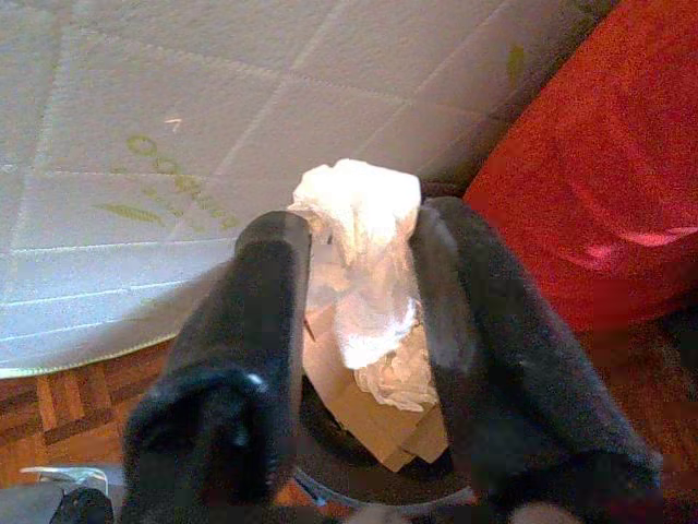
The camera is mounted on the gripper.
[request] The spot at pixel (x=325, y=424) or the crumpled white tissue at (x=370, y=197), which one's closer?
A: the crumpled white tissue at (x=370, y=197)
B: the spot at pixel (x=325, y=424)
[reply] A
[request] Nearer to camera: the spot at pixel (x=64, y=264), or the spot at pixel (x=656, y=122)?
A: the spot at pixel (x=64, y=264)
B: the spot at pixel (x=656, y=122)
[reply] B
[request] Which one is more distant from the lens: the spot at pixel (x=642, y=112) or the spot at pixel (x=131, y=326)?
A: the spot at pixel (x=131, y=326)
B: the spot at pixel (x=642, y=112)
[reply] A
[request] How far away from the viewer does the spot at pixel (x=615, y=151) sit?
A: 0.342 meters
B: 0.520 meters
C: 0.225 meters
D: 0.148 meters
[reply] C
